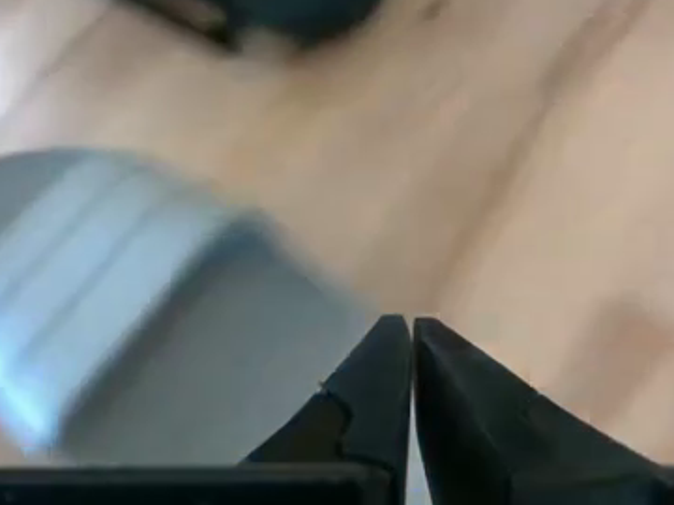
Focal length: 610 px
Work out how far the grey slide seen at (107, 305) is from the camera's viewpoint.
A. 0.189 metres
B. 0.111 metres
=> A. 0.189 metres
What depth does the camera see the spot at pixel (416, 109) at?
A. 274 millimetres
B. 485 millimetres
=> A. 274 millimetres
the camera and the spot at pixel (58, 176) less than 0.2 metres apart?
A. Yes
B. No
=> B. No
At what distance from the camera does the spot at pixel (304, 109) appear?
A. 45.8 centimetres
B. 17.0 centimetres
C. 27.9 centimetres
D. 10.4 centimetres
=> C. 27.9 centimetres
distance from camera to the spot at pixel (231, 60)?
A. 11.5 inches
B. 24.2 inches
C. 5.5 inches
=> A. 11.5 inches
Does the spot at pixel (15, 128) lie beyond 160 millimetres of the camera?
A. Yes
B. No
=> A. Yes
